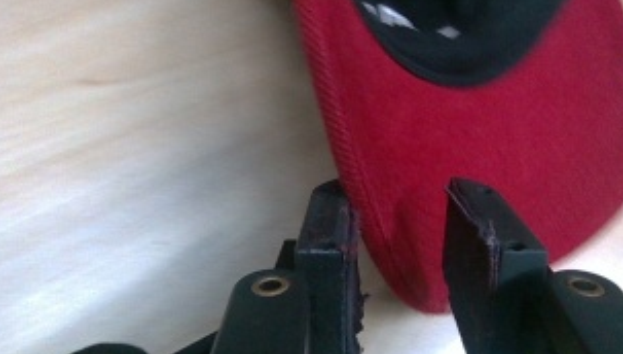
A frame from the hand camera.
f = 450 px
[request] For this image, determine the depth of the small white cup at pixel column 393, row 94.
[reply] can't see any small white cup
[request] How far away from the viewer does the red cap at pixel column 498, row 130 sit?
[reply] 17.5cm
